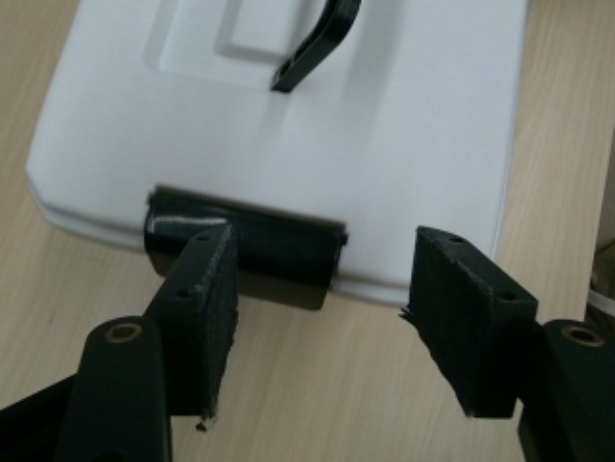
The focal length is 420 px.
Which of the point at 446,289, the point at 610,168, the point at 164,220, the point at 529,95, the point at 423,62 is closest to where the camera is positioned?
the point at 446,289

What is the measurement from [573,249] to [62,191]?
311 mm

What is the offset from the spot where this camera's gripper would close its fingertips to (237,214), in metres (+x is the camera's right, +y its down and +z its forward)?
(-0.029, -0.013, 0.031)

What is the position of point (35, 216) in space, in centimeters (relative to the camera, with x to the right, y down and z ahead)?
(-19.7, -1.1, 29.2)

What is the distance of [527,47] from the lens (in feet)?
1.067

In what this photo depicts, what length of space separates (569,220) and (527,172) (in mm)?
44

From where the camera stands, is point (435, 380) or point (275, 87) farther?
point (435, 380)

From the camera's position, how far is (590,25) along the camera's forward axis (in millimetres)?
330

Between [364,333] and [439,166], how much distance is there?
0.153m

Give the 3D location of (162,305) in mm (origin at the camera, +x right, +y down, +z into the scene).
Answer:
(-25, 13, 70)

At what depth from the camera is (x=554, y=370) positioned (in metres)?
0.064

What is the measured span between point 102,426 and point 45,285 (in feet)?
0.923

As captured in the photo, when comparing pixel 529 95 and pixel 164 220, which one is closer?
pixel 164 220

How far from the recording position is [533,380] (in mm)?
71

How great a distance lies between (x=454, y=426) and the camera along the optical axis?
10.53 inches

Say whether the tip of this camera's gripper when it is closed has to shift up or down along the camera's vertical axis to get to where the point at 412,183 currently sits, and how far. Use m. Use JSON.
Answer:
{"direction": "up", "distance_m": 0.025}

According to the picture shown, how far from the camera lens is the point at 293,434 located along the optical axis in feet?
0.866

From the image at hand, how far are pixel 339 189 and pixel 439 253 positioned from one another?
0.066 metres

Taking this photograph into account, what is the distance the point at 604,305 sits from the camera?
1.240 ft

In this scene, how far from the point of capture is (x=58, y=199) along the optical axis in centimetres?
14.7

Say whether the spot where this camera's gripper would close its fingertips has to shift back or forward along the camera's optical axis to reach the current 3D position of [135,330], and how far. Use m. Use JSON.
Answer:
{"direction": "back", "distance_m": 0.047}

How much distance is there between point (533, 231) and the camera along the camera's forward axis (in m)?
0.295

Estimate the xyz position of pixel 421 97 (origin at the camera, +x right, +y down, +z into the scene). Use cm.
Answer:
(4.3, -5.1, 16.0)

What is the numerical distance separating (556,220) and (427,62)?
0.636 feet

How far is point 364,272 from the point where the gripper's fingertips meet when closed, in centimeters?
3.6

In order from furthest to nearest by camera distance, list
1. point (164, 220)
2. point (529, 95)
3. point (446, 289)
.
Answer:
1. point (529, 95)
2. point (164, 220)
3. point (446, 289)

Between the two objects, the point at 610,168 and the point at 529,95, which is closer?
the point at 529,95
